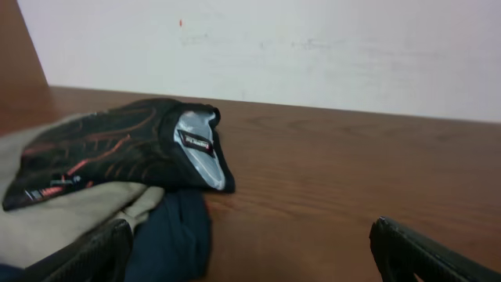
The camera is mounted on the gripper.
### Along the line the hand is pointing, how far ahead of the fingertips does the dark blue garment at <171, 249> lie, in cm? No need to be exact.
9 centimeters or so.

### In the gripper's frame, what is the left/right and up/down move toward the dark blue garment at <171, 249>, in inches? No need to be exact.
Move the gripper 3 inches to the left and 5 inches down.

